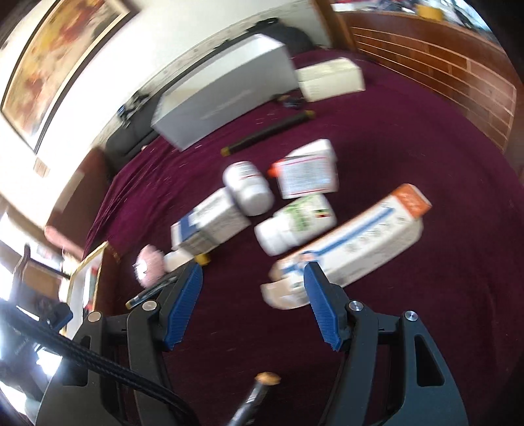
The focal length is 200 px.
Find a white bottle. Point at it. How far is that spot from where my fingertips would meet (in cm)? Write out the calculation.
Where the fingertips would meet: pixel (253, 271), depth ≈ 12.9 cm
White bottle: pixel (308, 216), depth ≈ 15.0 cm
Ahead = object depth - fingertip depth = 15.0 - 12.9 = 2.1 cm
Right of the fingertips ≈ 4.2 cm
Down from the fingertips ≈ -3.6 cm
Total distance = √(ahead² + right² + down²) = √(2.1² + 4.2² + (-3.6)²) = 5.9 cm
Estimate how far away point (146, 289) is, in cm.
21.7
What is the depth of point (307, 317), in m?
0.136
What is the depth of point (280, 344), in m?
0.133
